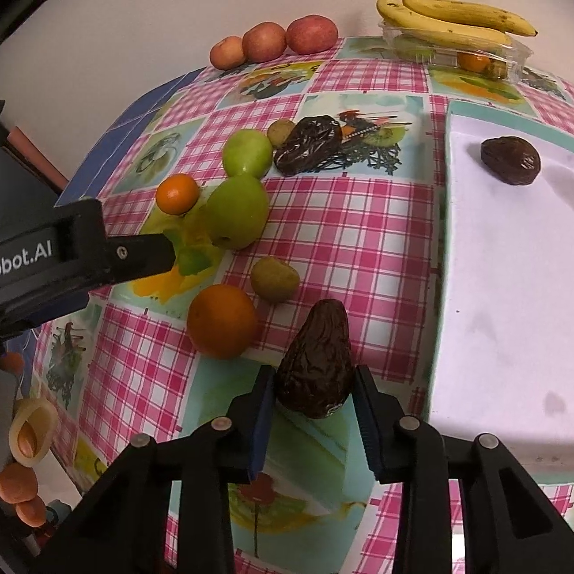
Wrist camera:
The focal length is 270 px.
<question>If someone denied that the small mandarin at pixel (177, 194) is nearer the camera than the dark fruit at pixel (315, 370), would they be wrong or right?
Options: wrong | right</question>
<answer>right</answer>
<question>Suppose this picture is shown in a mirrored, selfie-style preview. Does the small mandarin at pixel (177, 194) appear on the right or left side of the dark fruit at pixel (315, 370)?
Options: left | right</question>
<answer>right</answer>
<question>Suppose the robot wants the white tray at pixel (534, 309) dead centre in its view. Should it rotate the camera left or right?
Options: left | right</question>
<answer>right</answer>
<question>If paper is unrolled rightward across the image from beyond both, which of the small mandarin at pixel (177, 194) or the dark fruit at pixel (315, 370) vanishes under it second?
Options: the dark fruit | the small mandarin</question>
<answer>the dark fruit</answer>
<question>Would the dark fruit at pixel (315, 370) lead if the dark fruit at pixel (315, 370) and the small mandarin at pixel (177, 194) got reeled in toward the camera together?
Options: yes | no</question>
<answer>yes</answer>
